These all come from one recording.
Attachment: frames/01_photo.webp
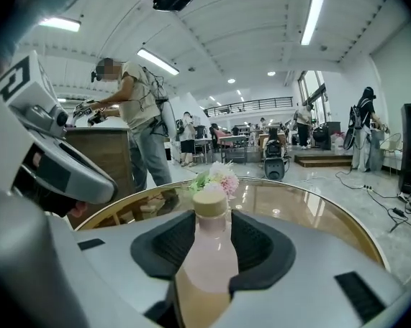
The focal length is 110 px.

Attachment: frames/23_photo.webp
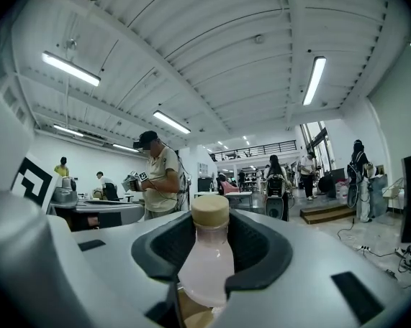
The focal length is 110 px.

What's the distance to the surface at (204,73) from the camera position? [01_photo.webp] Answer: 2.69 m
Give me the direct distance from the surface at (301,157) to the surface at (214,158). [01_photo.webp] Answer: 2.43 m
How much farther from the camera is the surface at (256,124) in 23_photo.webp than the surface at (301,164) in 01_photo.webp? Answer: 1.16 m
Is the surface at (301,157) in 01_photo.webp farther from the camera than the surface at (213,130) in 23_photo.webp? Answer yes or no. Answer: no
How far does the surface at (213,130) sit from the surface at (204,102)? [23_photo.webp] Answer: 1.51 m
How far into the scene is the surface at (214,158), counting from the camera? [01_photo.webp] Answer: 3.44 m
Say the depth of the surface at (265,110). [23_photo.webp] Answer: 2.35 m
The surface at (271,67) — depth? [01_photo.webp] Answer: 2.05 m
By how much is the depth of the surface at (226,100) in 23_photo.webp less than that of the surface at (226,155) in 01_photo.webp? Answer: 0.96 m
